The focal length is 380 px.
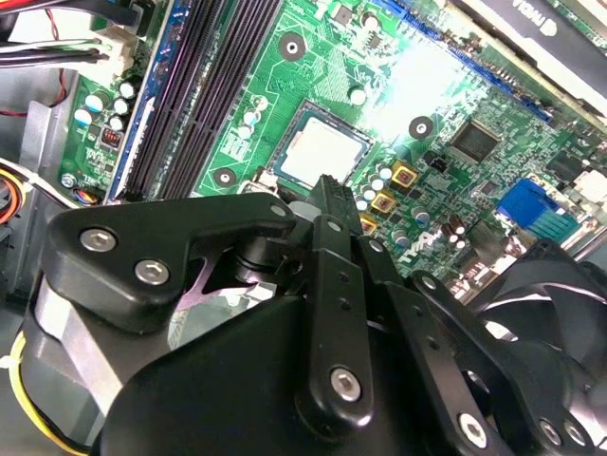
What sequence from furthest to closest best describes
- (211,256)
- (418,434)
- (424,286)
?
(424,286), (211,256), (418,434)

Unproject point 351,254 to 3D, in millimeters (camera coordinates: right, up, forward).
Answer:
(16, -9, 124)

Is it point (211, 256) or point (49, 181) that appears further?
point (49, 181)

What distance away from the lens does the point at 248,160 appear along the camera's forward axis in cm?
20.1

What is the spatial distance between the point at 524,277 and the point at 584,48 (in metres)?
0.10

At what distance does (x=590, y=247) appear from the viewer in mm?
183

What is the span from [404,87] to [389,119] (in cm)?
1.6

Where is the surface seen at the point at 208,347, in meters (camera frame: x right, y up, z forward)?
(-0.017, -0.021, 0.066)

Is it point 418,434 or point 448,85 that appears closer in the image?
point 418,434

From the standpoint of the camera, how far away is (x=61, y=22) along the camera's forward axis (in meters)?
0.17

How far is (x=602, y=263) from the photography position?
6.92 inches

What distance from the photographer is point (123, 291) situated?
0.07m

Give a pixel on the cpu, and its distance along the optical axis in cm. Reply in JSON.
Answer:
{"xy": [319, 151], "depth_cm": 19.2}

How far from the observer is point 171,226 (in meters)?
0.09

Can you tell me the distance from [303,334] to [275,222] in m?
0.04

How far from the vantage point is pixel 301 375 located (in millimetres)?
66

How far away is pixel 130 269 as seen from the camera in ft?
0.23

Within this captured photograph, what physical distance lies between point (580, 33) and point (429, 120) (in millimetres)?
85
